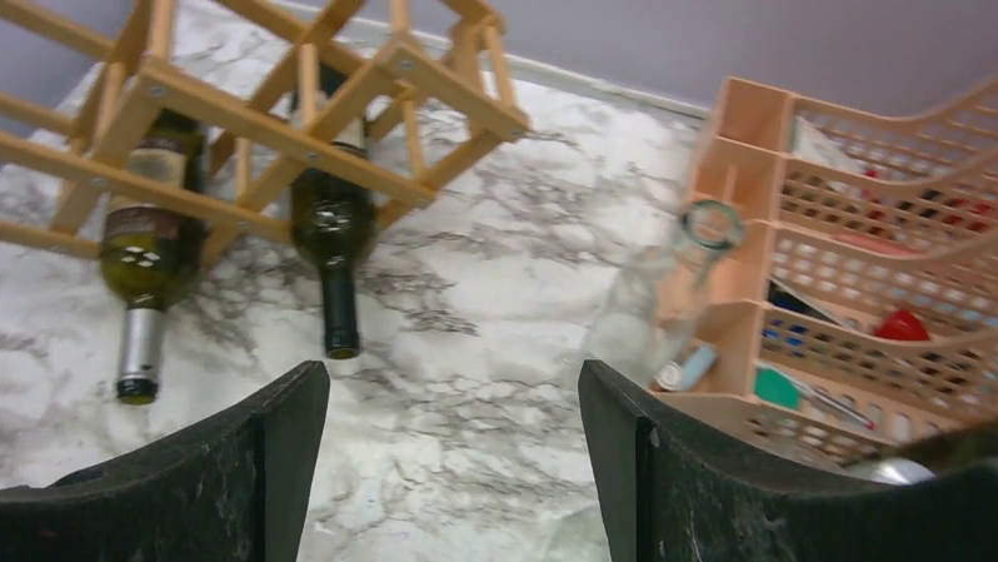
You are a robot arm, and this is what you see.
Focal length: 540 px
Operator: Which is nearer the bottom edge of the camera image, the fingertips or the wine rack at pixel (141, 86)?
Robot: the fingertips
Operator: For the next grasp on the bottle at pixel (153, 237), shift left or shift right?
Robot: left
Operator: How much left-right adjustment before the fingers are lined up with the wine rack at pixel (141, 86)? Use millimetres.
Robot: left: 194 millimetres
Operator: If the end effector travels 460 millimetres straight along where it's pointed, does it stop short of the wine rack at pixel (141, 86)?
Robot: no
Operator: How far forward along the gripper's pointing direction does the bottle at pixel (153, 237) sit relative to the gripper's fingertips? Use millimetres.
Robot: 229 millimetres
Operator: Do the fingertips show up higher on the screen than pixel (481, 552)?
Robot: yes
